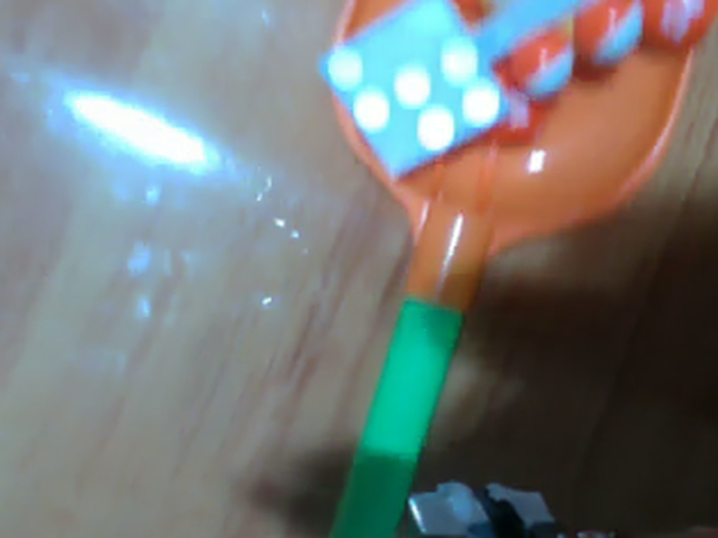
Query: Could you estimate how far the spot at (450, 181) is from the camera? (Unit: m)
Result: 0.31 m.
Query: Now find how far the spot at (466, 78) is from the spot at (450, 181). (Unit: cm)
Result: 4 cm.
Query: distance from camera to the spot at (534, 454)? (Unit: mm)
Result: 343 mm.
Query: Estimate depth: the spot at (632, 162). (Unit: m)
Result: 0.32 m.
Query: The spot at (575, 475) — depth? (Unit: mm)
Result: 344 mm.
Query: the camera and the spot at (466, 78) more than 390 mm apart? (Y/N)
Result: N.
